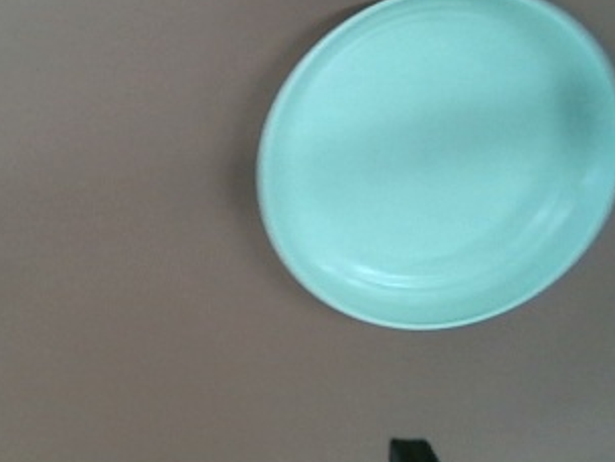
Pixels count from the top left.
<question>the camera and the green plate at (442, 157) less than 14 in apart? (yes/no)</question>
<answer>No.</answer>
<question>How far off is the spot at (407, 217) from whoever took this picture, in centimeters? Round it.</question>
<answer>46 cm.</answer>
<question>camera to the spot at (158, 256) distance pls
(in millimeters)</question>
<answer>461 mm.</answer>
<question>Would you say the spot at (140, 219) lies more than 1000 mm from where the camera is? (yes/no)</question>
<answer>No.</answer>
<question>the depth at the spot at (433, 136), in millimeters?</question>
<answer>444 mm.</answer>
